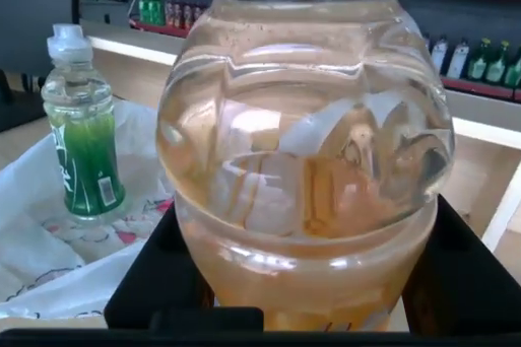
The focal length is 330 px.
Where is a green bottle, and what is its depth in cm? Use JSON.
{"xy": [82, 143], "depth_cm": 36.6}
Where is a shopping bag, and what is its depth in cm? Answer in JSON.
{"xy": [15, 234], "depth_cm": 37.5}
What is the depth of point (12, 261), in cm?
34.7
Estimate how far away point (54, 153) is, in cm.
41.0
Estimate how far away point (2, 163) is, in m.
0.53
